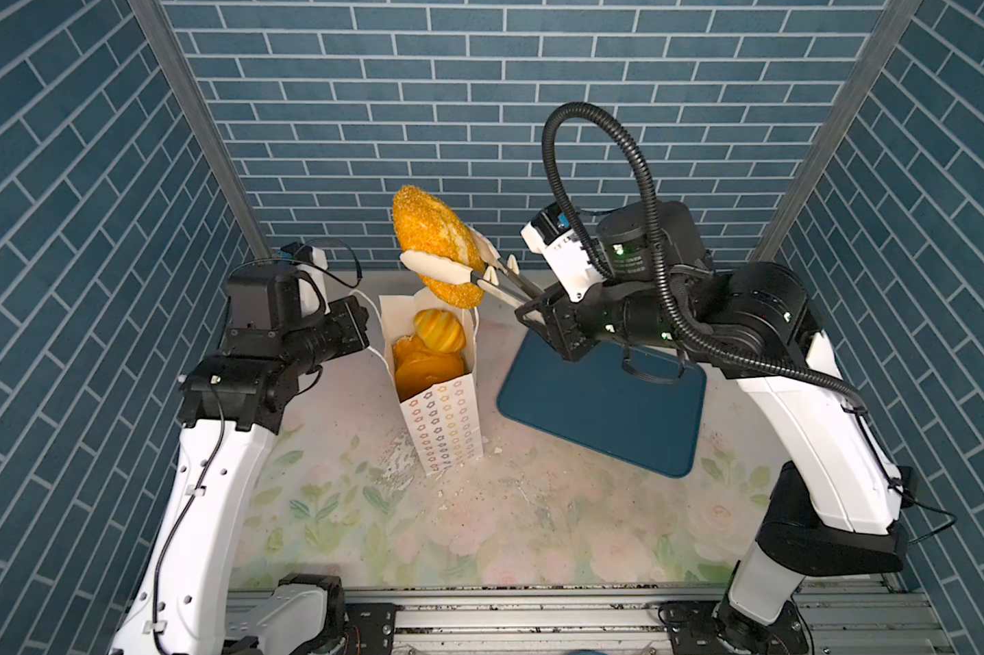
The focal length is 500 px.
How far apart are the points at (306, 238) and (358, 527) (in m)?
0.692
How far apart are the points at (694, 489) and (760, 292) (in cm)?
64.6
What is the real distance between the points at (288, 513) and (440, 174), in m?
0.721
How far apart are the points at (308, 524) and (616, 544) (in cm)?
52.0
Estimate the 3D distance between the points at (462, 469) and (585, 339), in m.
0.510
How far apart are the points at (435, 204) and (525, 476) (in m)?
0.533
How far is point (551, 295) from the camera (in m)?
0.498
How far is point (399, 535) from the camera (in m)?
0.848
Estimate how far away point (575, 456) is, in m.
0.941
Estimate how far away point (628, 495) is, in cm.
89.2
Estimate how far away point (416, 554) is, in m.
0.829
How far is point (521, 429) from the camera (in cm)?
97.7
